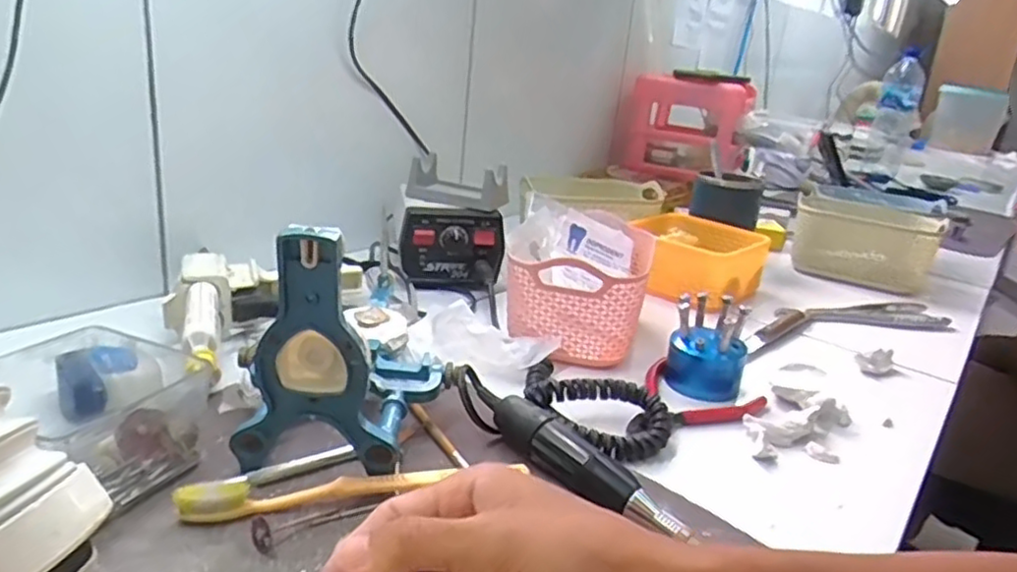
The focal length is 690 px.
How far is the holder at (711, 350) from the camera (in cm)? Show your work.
Endpoints: (706, 294), (706, 402)
True size ≈ 8.6 cm
Size in the image = 402 − 294 = 108 px
Depth = focal length × true size ÷ size in the image = 690 × 8.6 ÷ 108 = 54.9 cm
